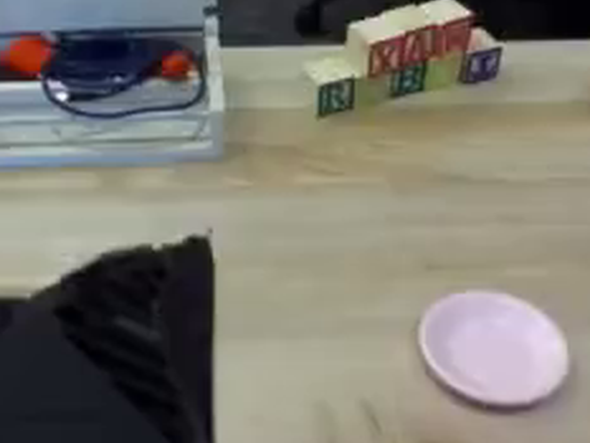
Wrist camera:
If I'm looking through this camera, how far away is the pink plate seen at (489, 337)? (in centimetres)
51.0cm

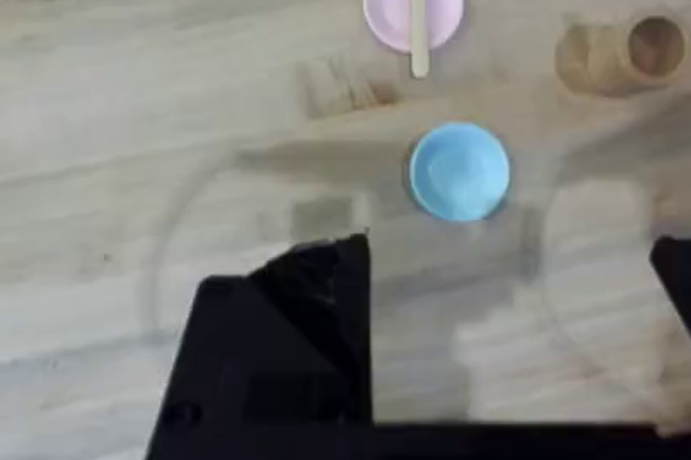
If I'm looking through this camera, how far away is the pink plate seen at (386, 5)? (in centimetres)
48.7cm

